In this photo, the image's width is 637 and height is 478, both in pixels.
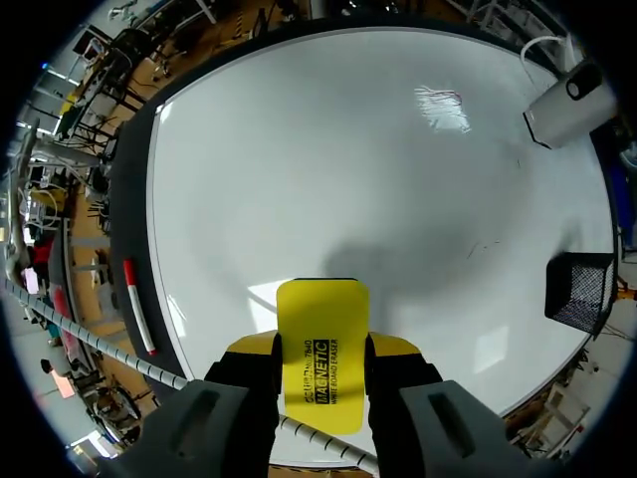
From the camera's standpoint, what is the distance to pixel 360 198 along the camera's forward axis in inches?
6.63

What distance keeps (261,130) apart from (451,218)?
0.645ft

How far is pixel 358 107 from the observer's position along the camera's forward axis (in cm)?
16.9

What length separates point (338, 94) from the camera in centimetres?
17.2

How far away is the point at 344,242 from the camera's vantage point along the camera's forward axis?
170mm

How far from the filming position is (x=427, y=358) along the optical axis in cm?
15.8

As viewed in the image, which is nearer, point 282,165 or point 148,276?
point 282,165

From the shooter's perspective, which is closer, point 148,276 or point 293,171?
point 293,171

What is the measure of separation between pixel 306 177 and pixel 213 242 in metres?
0.108

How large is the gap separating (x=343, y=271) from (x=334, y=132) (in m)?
0.123

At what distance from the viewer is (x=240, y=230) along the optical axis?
181 millimetres

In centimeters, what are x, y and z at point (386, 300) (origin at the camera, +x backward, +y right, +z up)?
(-16.5, 5.2, -4.7)

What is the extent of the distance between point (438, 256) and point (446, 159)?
89mm

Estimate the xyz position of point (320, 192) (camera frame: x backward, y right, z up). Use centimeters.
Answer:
(-17.2, -0.2, 4.3)

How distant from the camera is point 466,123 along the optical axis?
15.5 cm

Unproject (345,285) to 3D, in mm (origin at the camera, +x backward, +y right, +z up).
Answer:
(-97, 10, -20)

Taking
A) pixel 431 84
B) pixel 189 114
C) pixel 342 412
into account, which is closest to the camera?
pixel 342 412

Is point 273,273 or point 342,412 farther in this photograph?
point 273,273

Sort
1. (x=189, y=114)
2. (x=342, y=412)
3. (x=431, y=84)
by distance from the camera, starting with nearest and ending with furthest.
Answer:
(x=342, y=412) → (x=431, y=84) → (x=189, y=114)

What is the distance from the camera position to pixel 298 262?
17.4 centimetres

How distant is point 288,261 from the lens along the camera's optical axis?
6.90 inches

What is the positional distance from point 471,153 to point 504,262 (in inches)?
4.40

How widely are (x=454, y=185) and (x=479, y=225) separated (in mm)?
44
